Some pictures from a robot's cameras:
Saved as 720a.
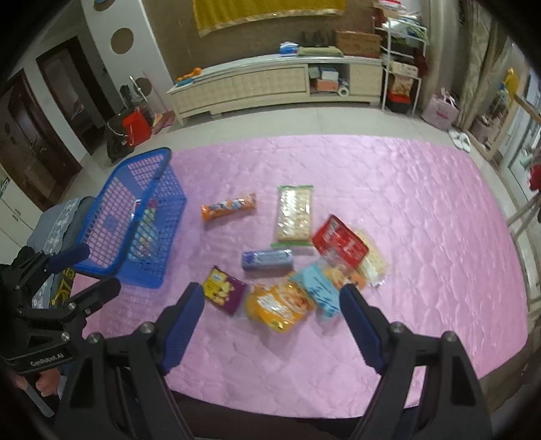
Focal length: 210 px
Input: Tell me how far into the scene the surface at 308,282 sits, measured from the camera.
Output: approx. 25.9 cm
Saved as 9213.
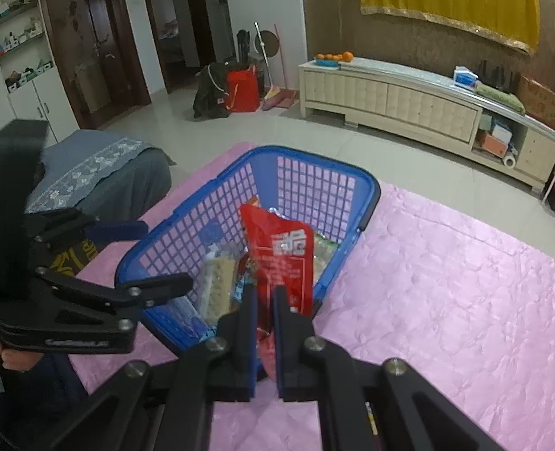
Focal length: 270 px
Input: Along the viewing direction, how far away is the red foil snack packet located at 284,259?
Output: approx. 14.6 cm
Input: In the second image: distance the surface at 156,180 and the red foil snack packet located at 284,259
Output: approx. 68.7 cm
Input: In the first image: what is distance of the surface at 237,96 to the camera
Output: approx. 136.2 cm
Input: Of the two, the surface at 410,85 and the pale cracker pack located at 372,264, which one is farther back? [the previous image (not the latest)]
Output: the surface at 410,85
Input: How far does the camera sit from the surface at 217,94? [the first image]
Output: approx. 133.6 cm
